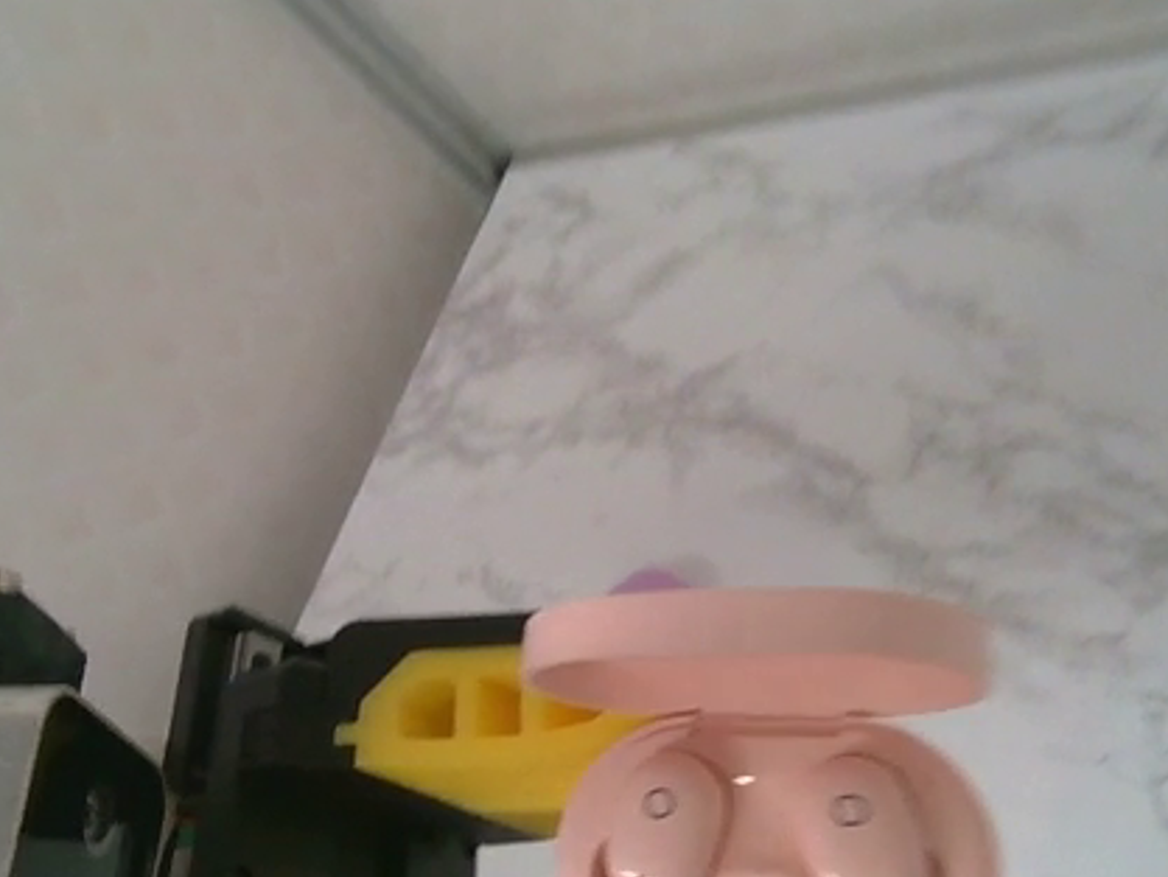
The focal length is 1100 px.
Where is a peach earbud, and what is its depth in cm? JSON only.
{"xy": [668, 833], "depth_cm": 15.1}
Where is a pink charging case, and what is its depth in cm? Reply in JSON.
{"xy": [766, 799], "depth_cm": 15.1}
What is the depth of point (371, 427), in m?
0.887
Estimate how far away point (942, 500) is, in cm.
50.3
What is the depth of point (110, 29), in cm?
70.6
